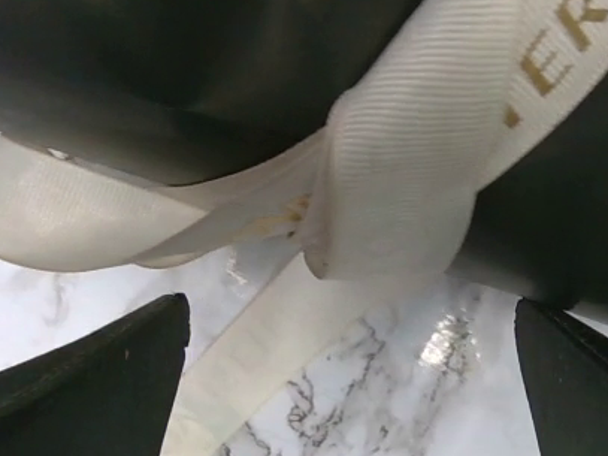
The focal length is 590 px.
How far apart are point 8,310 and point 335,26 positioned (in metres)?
0.160

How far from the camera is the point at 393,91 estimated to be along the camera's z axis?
0.081 meters

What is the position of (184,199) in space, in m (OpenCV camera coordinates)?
(-0.022, -0.005, 0.112)

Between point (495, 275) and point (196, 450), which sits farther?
point (196, 450)

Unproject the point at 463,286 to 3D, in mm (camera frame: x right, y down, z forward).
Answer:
(48, 17, 170)

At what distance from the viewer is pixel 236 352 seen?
190mm

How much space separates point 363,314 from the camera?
0.586ft

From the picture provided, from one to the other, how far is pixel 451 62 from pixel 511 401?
13.7 cm

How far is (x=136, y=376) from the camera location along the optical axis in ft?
0.406

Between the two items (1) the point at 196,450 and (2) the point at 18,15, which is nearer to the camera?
(2) the point at 18,15

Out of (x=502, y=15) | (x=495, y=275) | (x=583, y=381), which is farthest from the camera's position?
(x=495, y=275)

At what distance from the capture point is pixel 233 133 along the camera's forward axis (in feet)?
0.307

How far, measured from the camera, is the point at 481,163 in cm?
8.8

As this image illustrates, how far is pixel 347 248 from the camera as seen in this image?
3.88 inches

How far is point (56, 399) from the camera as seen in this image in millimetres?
95

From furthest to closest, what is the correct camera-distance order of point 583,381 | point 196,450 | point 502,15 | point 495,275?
1. point 196,450
2. point 495,275
3. point 583,381
4. point 502,15

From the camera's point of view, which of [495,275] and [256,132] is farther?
[495,275]

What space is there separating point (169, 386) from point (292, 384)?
57 mm

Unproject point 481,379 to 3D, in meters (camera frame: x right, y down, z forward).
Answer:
(0.056, 0.048, 0.180)

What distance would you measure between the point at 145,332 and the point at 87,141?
0.149ft

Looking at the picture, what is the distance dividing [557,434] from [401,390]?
7.7 cm

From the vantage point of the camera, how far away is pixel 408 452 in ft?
0.634

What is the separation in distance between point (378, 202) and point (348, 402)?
4.64 inches
